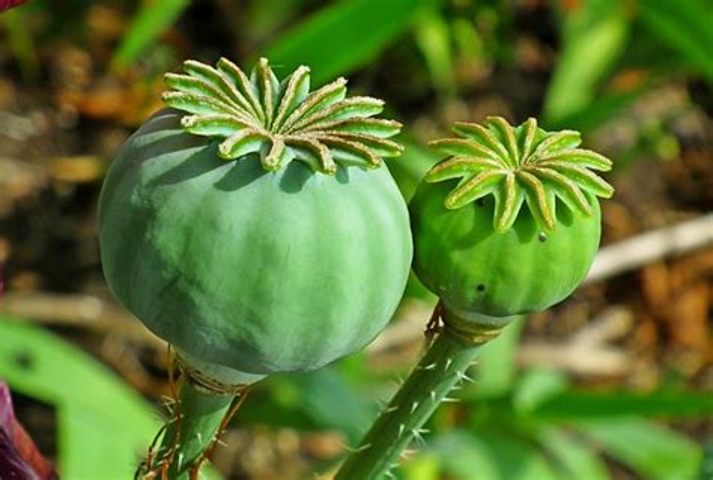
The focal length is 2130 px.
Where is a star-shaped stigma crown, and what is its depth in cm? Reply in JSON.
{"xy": [280, 116], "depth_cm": 30.4}
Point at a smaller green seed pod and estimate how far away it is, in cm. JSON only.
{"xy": [507, 218], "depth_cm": 31.4}
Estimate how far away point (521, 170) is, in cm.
31.7
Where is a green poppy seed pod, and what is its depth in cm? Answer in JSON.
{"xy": [256, 221], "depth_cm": 29.3}
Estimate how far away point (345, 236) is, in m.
0.30
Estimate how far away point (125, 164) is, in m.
0.31
